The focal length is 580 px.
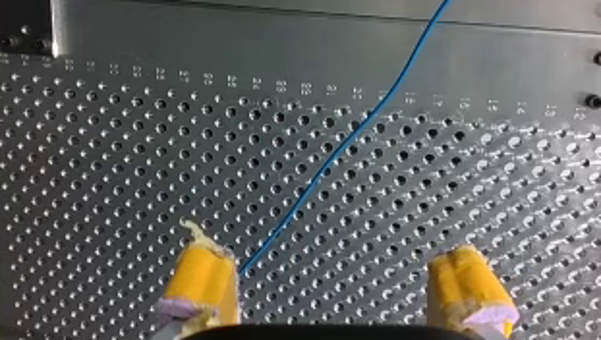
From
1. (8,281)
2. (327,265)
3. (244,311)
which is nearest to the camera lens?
(327,265)

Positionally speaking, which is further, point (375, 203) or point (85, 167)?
point (85, 167)

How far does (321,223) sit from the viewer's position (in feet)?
1.567

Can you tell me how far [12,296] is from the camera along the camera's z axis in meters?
0.572

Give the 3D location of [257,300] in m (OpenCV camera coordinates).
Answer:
(-0.037, 0.114, 0.511)

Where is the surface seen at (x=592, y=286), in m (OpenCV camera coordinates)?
(0.224, 0.090, 0.439)

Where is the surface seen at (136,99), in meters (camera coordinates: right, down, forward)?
(-0.134, -0.058, 0.484)

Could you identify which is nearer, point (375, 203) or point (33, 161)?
point (375, 203)

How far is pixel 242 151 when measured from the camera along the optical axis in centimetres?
47.7

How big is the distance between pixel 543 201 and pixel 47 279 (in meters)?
0.445

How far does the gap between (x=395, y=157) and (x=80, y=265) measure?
30.8 centimetres

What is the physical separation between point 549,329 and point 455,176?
0.487ft

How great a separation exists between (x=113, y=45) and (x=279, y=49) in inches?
5.40

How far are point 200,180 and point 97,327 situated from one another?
7.45 inches

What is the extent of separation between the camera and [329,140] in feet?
1.492

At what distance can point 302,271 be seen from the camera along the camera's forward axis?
494mm

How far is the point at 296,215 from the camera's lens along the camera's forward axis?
1.573 ft

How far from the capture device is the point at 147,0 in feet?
1.511

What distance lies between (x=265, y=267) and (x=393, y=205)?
0.410ft

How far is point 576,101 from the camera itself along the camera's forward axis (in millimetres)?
404

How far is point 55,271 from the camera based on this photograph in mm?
554

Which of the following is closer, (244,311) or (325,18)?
(325,18)

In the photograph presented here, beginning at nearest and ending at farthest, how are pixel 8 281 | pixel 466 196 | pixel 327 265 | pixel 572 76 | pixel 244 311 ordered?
1. pixel 572 76
2. pixel 466 196
3. pixel 327 265
4. pixel 244 311
5. pixel 8 281
